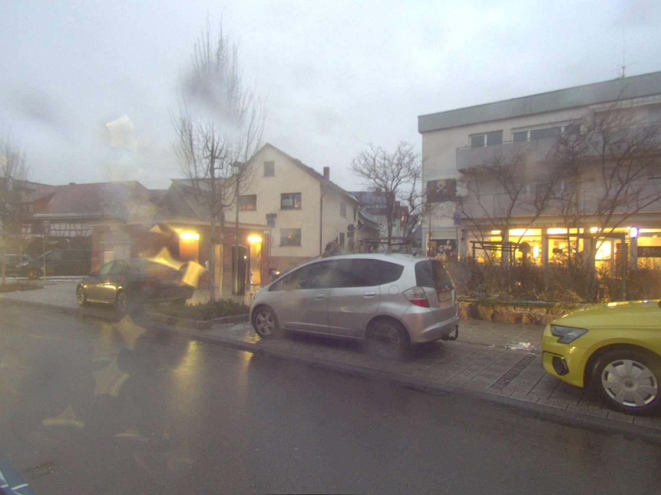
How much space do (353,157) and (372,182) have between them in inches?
81.8

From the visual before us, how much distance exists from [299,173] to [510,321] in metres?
24.0

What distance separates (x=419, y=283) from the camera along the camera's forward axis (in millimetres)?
5814

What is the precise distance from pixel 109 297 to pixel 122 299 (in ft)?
2.70

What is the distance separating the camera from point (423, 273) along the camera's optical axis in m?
5.87

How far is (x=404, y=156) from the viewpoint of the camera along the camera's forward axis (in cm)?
1226

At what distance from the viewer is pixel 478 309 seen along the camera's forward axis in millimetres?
9168

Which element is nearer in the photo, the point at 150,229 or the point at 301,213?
the point at 150,229

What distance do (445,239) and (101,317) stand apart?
822 inches

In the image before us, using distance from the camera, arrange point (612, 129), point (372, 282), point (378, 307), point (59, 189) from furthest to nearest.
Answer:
point (59, 189) → point (612, 129) → point (372, 282) → point (378, 307)

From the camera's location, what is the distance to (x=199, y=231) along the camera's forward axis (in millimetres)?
17601

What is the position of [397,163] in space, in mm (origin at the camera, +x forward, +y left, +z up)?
(11472, -1857, 2255)

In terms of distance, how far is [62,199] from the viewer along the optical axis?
2057 inches

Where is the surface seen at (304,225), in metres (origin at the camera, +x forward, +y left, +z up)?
(30.72, 1.94, 1.63)

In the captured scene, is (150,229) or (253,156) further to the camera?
(150,229)

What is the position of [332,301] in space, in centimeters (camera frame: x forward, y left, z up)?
(648, -3, -83)

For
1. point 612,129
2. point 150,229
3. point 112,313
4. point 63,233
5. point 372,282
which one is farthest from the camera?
point 63,233

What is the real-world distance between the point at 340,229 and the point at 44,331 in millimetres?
28911

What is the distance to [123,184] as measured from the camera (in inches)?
2010

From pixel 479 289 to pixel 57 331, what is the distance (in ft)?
33.2

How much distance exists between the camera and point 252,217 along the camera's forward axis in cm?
3217

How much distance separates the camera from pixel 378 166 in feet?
36.7

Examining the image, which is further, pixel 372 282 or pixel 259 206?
pixel 259 206
